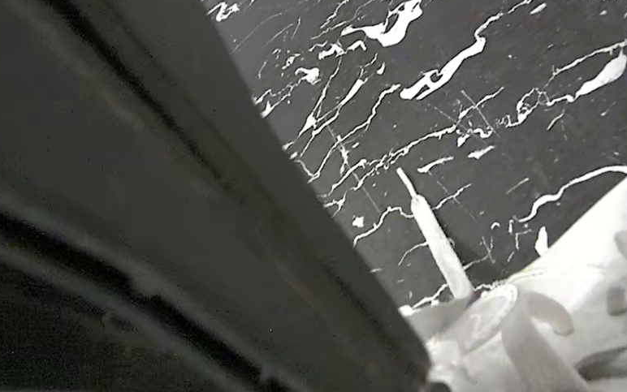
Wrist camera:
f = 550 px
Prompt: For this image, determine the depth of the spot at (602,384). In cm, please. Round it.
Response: In this image, the depth of the spot at (602,384) is roughly 10 cm.

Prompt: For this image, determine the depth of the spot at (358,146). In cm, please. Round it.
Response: In this image, the depth of the spot at (358,146) is roughly 29 cm.

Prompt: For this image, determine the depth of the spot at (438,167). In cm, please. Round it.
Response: In this image, the depth of the spot at (438,167) is roughly 26 cm.

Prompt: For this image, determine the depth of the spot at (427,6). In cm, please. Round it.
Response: In this image, the depth of the spot at (427,6) is roughly 30 cm.

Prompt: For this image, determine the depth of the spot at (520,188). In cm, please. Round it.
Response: In this image, the depth of the spot at (520,188) is roughly 23 cm.

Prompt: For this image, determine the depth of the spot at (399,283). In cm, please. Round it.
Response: In this image, the depth of the spot at (399,283) is roughly 25 cm.

